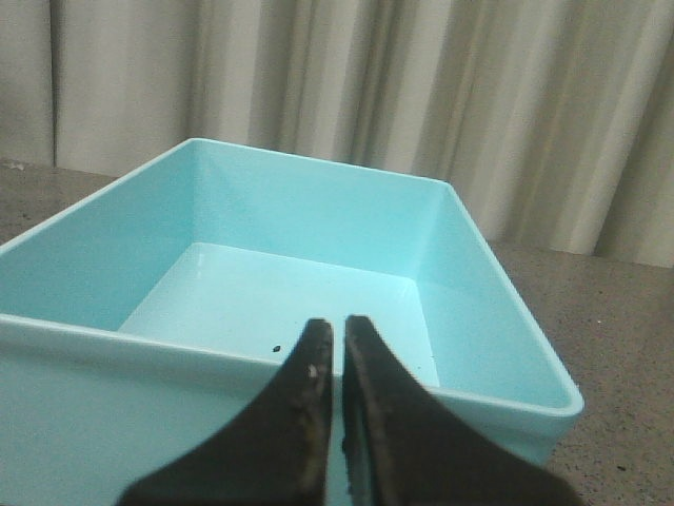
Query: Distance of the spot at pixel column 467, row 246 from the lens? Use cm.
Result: 36.1 cm.
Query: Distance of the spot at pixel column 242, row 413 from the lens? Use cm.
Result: 7.0 cm.
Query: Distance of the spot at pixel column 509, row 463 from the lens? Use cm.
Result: 6.1 cm.
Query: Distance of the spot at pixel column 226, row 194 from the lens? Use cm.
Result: 47.7 cm.
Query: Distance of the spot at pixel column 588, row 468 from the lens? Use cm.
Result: 31.3 cm.
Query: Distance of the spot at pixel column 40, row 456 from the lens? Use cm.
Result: 20.4 cm.
